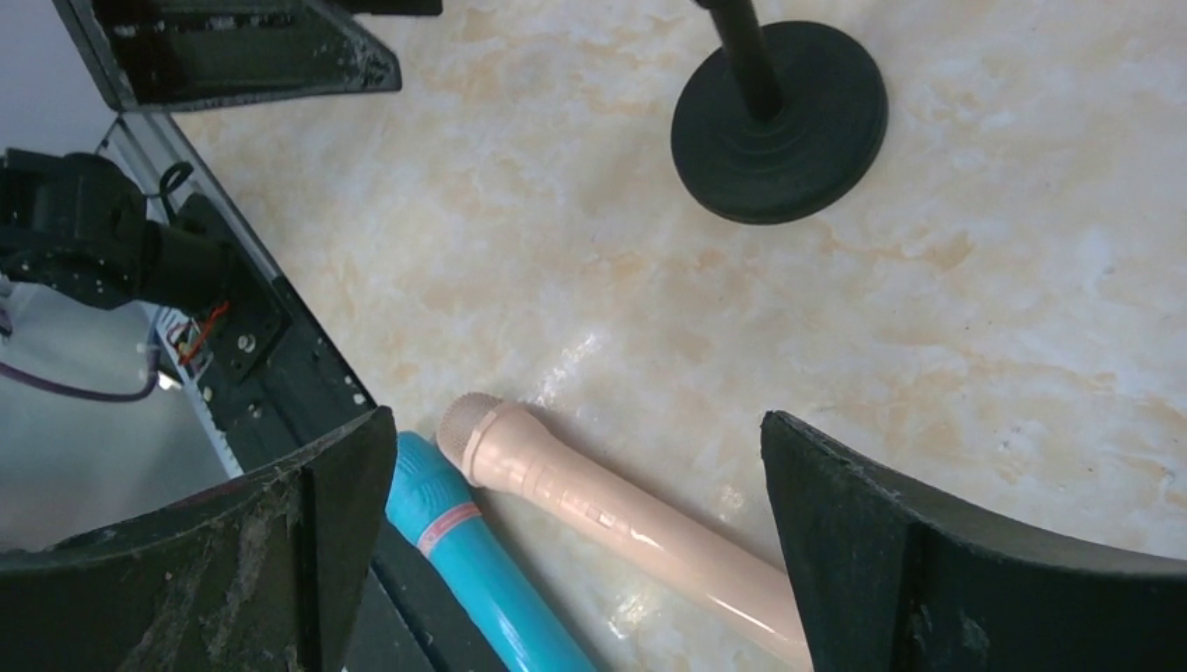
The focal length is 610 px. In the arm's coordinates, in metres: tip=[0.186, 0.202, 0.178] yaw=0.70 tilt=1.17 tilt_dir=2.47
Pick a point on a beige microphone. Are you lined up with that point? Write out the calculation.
Beige microphone: pixel (508, 455)
Spot straight below the gripper: (729, 462)
Gap right in the picture ~ -0.103 m
Gap up in the picture ~ 0.003 m
Picture right, in the arm's axes = (cos(yaw), sin(yaw)) = (cos(0.70), sin(0.70)) = (0.765, 0.644)
Picture up, in the arm's axes = (-sin(yaw), cos(yaw)) = (-0.644, 0.765)
Move = gap right * picture right + gap up * picture up = -0.103 * (0.765, 0.644) + 0.003 * (-0.644, 0.765) = (-0.081, -0.064) m
Goal = tip + move = (0.186, 0.202) + (-0.081, -0.064) = (0.105, 0.138) m
Length of the move = sqrt((-0.081)**2 + (-0.064)**2) = 0.103 m
Lined up (within 0.02 m)? 0.103 >= 0.02, so no
